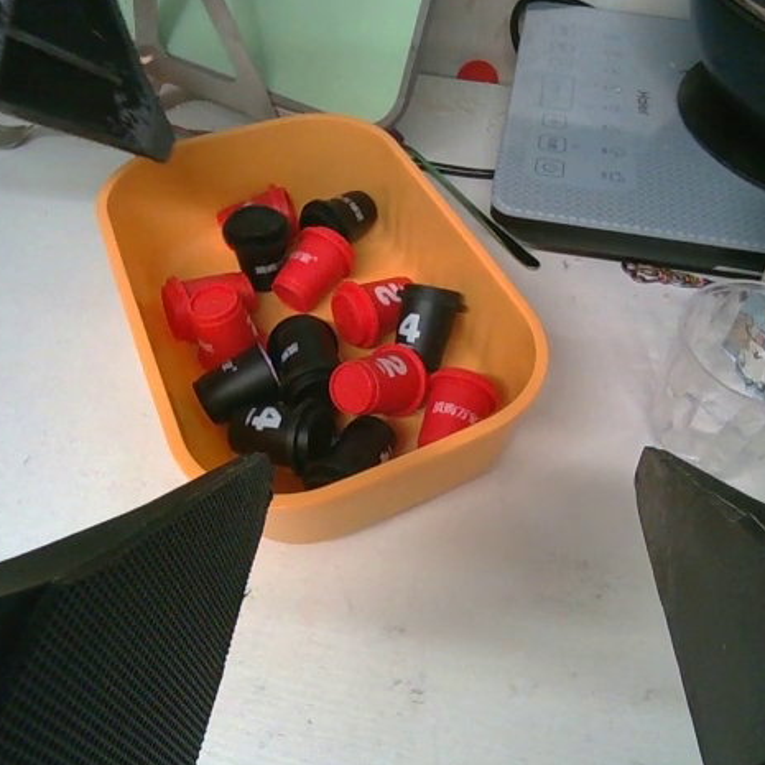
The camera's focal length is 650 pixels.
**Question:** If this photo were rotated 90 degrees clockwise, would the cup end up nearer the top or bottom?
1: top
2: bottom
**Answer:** 2

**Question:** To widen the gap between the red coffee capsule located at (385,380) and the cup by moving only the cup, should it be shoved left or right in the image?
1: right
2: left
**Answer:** 1

